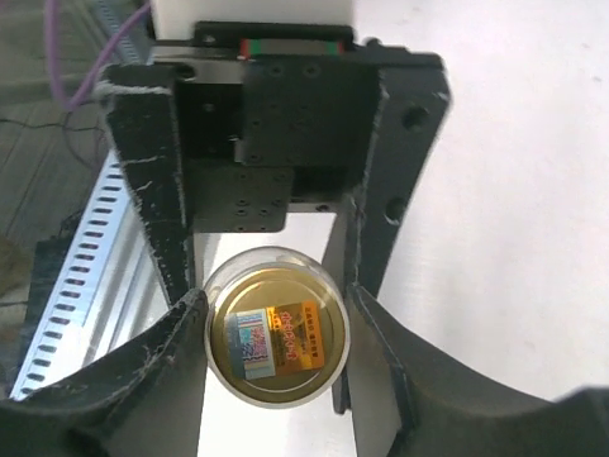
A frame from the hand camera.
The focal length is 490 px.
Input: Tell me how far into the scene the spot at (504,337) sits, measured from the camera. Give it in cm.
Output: 32.6 cm
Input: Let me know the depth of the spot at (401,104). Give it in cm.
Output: 14.4 cm
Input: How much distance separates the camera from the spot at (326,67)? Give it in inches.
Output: 5.8 in
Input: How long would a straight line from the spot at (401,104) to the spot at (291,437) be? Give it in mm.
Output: 244 mm
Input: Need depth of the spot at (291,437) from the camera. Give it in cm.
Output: 31.5 cm
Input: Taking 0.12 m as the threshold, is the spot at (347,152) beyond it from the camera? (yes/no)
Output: yes
